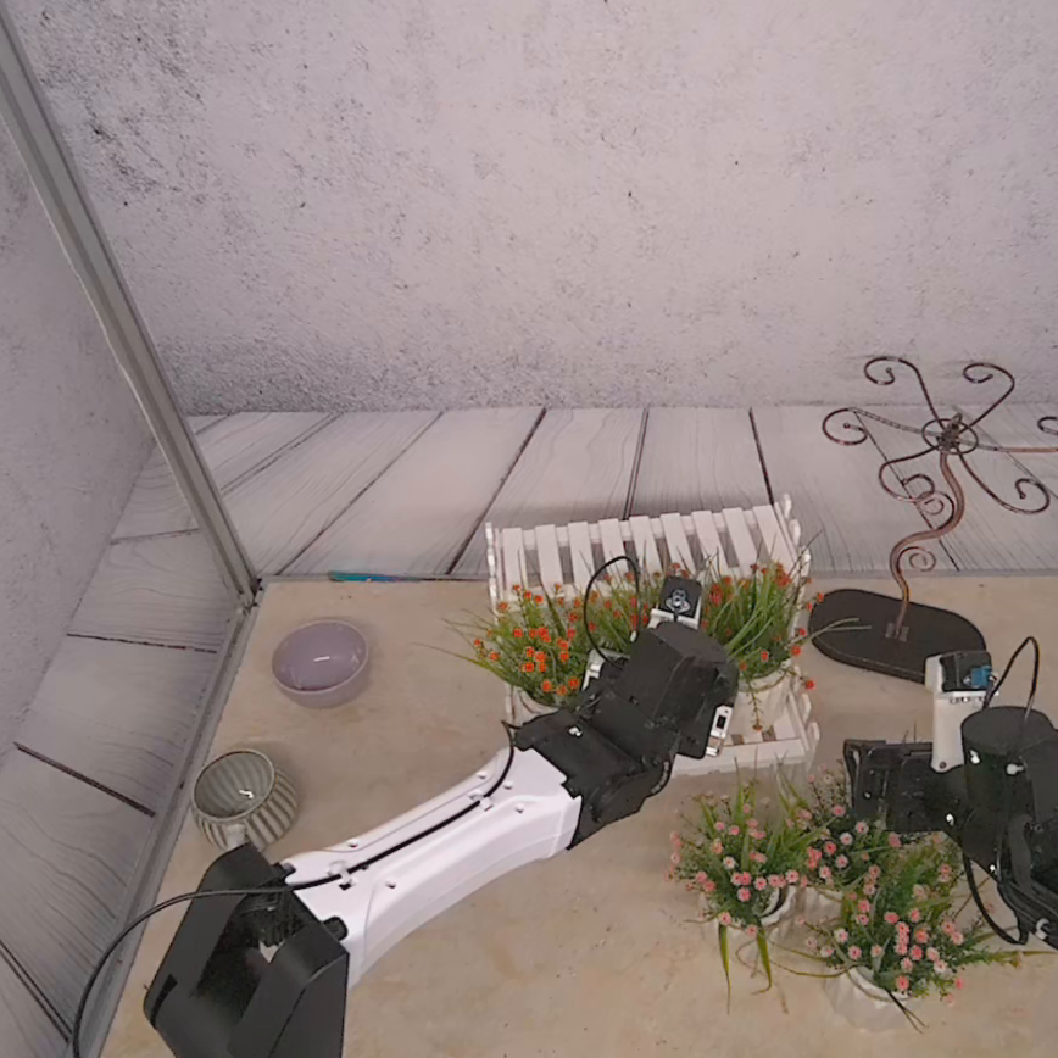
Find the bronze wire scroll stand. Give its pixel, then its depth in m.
(952, 439), 0.923 m
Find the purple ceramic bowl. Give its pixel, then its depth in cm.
(316, 662), 110.3 cm
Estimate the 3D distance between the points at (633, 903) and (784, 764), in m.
0.230
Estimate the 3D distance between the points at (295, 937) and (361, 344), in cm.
73.4
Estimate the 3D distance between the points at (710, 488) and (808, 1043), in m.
0.653
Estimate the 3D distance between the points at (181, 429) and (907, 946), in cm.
95.2
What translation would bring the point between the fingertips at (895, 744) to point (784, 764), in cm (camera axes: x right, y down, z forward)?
-9.4, 2.2, 2.6
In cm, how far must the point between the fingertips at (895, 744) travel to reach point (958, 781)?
12.6
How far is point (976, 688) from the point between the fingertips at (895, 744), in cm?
14.0
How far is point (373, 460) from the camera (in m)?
1.133
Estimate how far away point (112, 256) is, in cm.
92.6
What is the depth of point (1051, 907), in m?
0.568
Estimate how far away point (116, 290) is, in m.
0.937
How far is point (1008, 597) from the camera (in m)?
1.226
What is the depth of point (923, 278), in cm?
96.2
